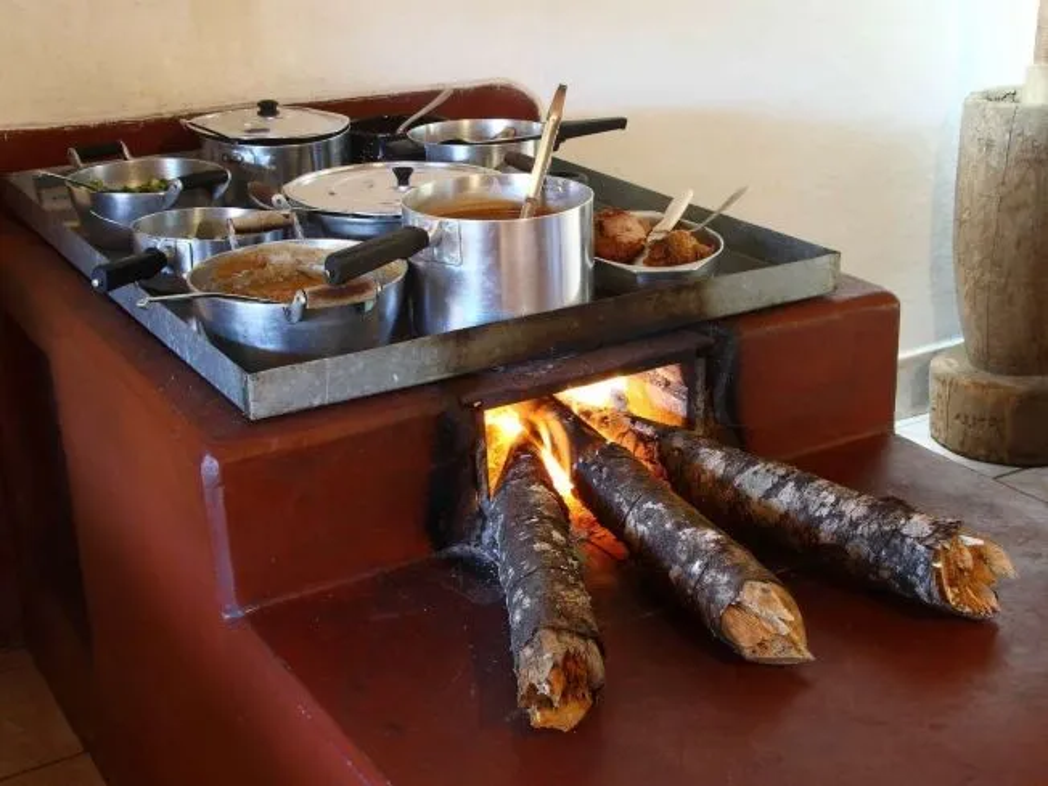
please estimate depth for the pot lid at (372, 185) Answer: 314.9 cm.
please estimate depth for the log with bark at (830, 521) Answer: 263.6 cm.
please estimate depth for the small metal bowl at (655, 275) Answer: 297.2 cm.
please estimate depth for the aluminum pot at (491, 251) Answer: 274.4 cm.
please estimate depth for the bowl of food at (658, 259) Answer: 303.9 cm.
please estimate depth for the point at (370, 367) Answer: 267.8 cm.
